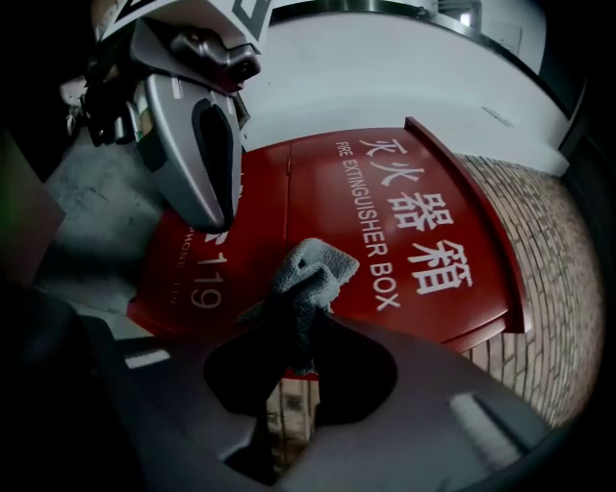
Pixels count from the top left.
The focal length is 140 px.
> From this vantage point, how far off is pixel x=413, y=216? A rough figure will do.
12 cm.
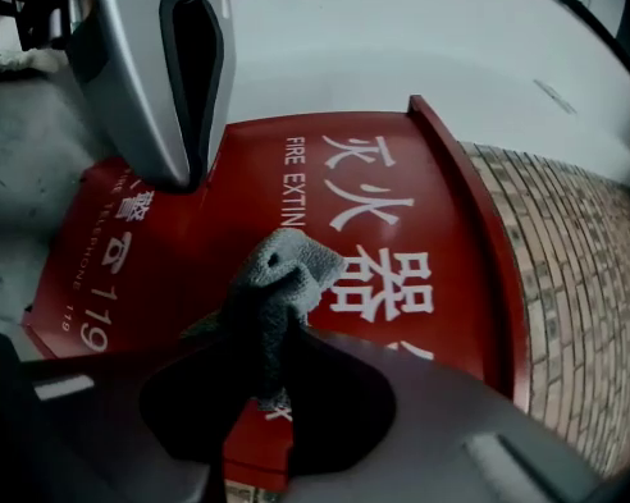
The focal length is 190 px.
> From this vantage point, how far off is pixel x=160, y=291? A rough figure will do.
13 cm.
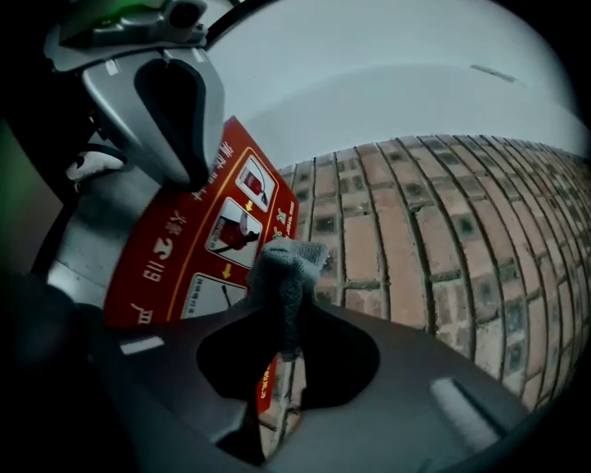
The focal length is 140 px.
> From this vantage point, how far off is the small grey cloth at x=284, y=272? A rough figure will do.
11 cm.
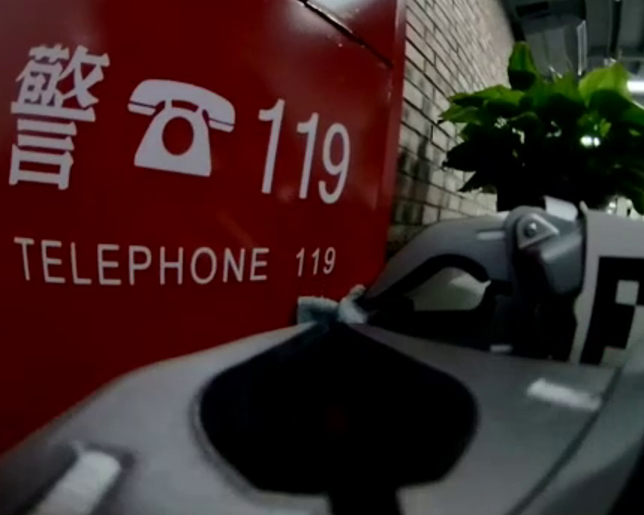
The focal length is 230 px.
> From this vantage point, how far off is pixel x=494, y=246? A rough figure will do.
11 cm.
